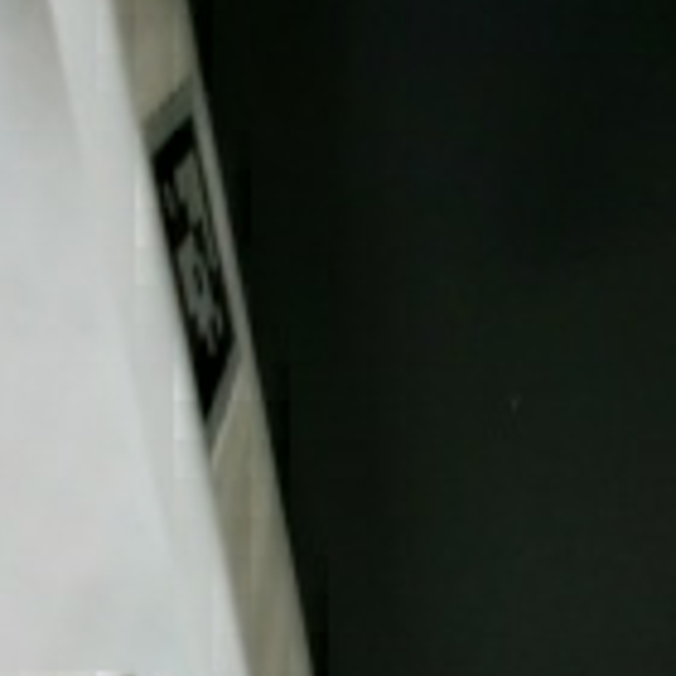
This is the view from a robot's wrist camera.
What's the distance from my viewpoint to pixel (379,185) (mm)?

119 mm.

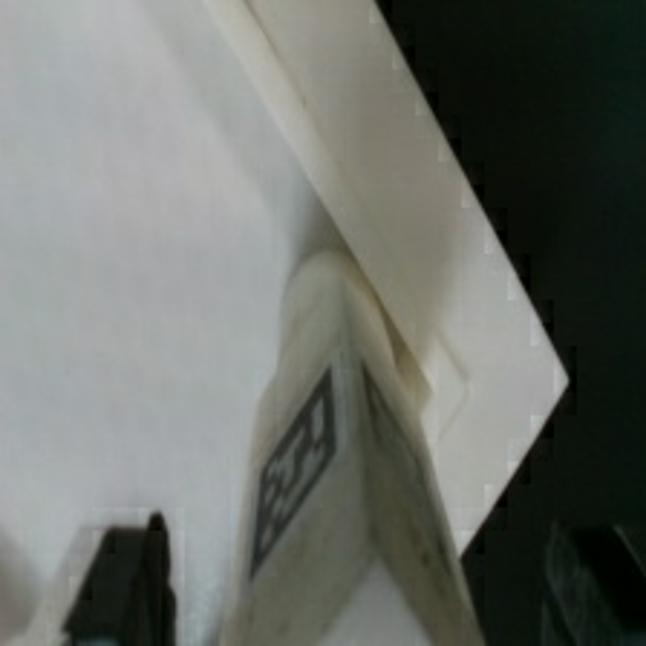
What's the distance from my viewpoint to pixel (50,445) (mm)?

146 mm.

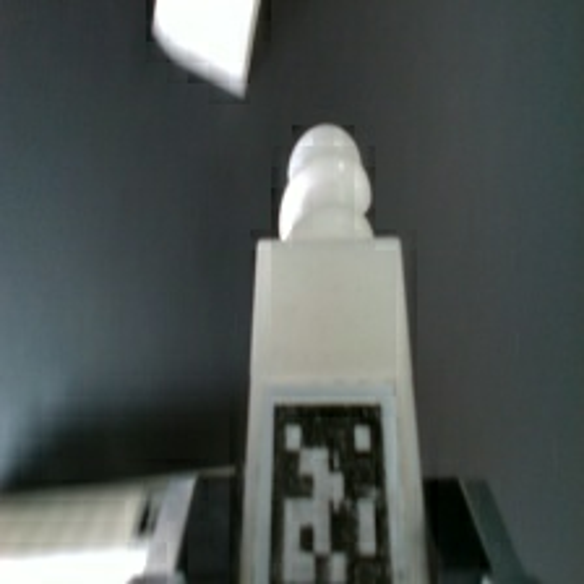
What's the distance from my viewpoint to pixel (374,66) (mm)?

170 mm.

